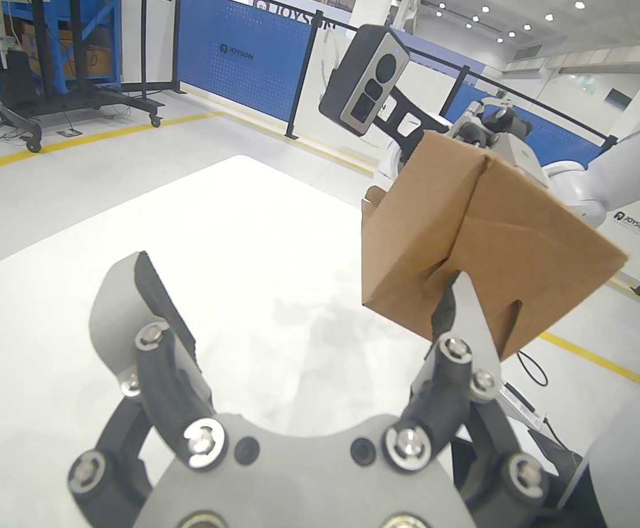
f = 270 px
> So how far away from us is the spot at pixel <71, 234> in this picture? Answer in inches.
Roughly 14.1 inches.
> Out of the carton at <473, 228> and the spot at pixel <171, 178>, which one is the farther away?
The spot at pixel <171, 178>, I'd say.
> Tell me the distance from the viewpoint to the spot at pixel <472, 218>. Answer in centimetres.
It's 10.4 centimetres away.
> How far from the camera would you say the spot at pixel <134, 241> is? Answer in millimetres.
Roughly 392 millimetres from the viewpoint.
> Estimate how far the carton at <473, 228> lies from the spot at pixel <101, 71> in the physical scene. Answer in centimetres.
Around 333.8 centimetres, point to point.
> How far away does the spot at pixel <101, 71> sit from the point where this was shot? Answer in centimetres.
Looks like 217.3 centimetres.
